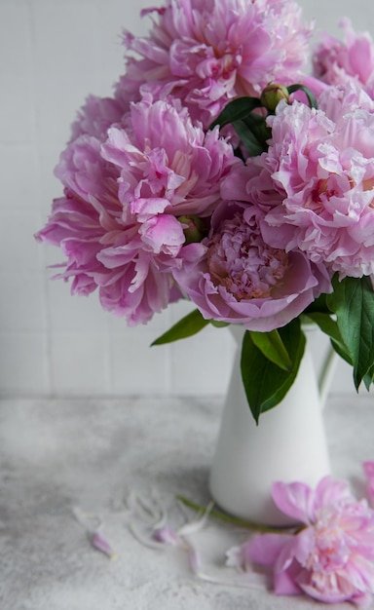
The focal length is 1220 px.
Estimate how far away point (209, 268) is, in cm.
86.1
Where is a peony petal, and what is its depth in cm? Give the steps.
Position in the image: (293, 500)
Opposite edges: (275, 482), (310, 515)
Span in the image = √((310 − 275)² + (515 − 482)²) = 48 px
Real span ≈ 4.0 cm
Depth = focal length × real span ÷ span in the image = 1220 × 4.0 ÷ 48 = 101.7 cm
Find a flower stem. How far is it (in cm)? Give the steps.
Position in the image: (235, 519)
Opposite edges: (176, 498), (287, 533)
Span in the image = √((287 − 176)² + (533 − 498)²) = 116 px
Real span ≈ 10.3 cm
Depth = focal length × real span ÷ span in the image = 1220 × 10.3 ÷ 116 = 108.3 cm
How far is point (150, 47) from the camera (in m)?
0.911
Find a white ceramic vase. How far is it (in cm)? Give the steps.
Position in the image: (270, 443)
Opposite edges: (235, 515), (307, 332)
Span in the image = √((307 − 235)² + (515 − 332)²) = 197 px
Real span ≈ 16.9 cm
Depth = focal length × real span ÷ span in the image = 1220 × 16.9 ÷ 197 = 104.7 cm
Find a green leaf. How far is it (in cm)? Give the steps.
Position in the image: (268, 372)
Opposite edges: (250, 409), (296, 318)
Span in the image = √((296 − 250)² + (409 − 318)²) = 102 px
Real span ≈ 7.9 cm
Depth = focal length × real span ÷ span in the image = 1220 × 7.9 ÷ 102 = 94.5 cm
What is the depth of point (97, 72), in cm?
125.6
